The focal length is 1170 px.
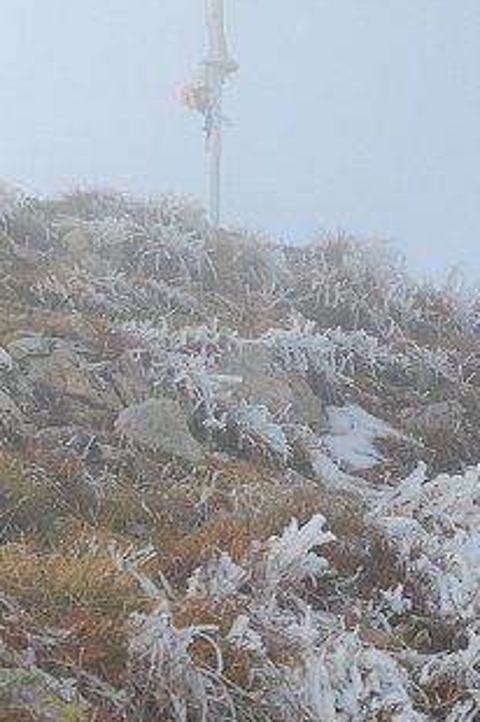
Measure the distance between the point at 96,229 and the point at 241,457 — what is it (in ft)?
22.1

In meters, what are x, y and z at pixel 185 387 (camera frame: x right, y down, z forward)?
(-0.51, 0.25, 10.70)

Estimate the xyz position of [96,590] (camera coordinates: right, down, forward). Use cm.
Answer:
(-70, 112, 563)

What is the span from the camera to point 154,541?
7.17m

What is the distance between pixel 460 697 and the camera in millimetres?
5732

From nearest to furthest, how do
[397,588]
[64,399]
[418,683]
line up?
1. [418,683]
2. [397,588]
3. [64,399]

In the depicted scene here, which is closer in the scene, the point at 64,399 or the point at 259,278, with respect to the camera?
the point at 64,399

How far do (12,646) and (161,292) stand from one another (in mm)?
9547

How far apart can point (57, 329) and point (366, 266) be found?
24.2ft

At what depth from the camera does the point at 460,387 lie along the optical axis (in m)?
13.6

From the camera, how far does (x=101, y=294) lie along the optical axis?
521 inches

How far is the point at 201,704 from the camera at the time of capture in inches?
186

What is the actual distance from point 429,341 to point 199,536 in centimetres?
914

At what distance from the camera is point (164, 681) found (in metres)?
4.74

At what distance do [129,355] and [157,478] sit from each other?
2385mm

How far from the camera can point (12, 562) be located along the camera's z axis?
5.69 meters

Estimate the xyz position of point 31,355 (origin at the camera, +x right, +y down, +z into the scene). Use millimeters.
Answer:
(-1876, -50, 10445)

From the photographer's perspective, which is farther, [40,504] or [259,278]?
[259,278]

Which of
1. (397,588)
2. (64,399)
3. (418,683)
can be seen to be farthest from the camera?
(64,399)

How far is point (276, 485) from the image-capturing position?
28.5ft

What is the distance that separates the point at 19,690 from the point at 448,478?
535 cm

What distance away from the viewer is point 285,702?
499cm

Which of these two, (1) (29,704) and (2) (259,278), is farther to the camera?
(2) (259,278)
